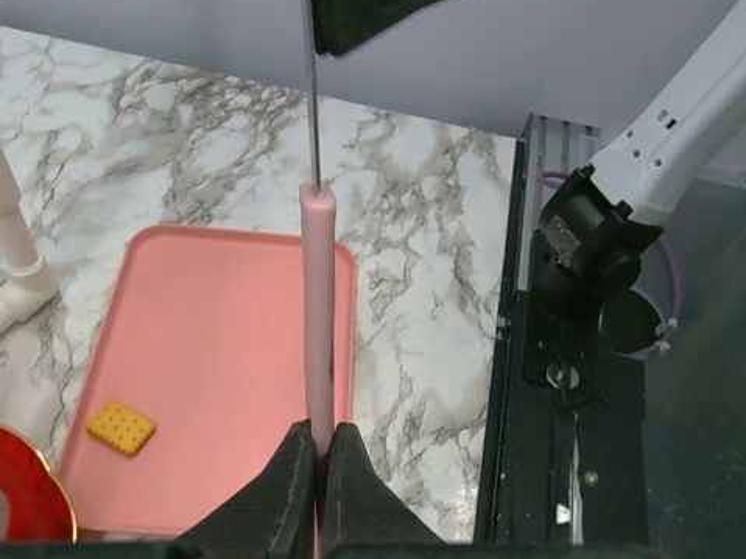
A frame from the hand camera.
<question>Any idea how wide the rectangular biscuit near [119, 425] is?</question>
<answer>0.047 m.</answer>
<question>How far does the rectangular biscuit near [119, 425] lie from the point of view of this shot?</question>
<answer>0.482 m.</answer>
